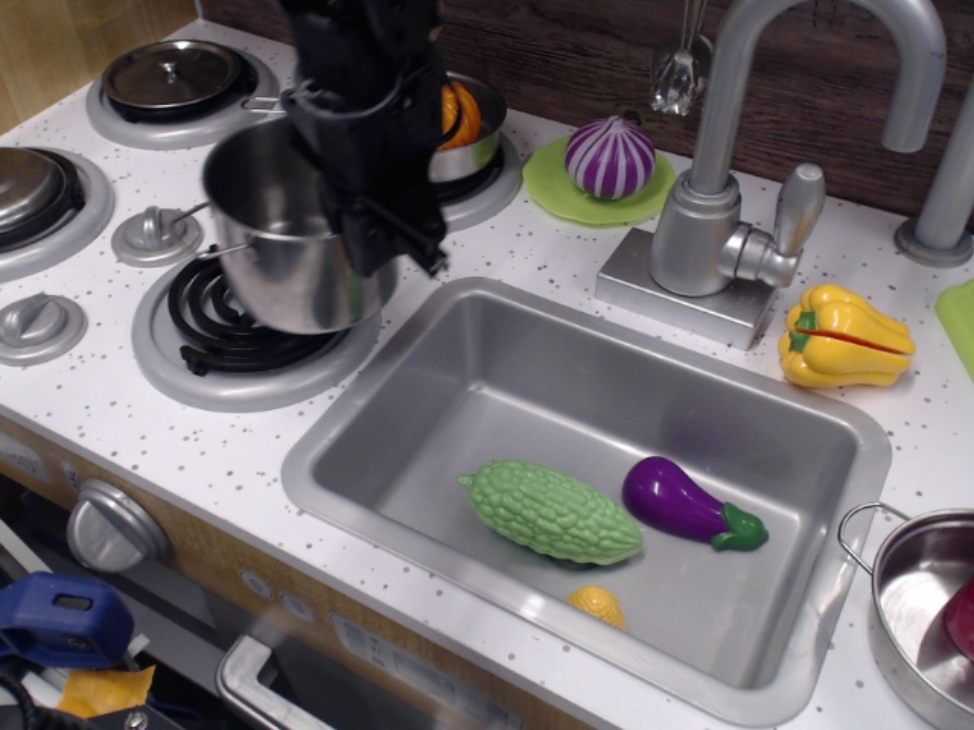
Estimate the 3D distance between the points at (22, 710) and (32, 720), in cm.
0.5
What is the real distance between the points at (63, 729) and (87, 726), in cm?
0.7
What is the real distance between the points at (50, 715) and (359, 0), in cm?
22.9
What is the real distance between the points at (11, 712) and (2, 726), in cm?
0.4
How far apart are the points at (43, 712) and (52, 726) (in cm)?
0.5
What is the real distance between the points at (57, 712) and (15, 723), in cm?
1.1
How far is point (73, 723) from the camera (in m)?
0.263
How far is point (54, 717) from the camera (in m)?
0.264
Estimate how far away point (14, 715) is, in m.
0.264
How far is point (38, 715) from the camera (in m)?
0.264
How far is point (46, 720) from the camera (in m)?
0.263
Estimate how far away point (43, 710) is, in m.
0.265
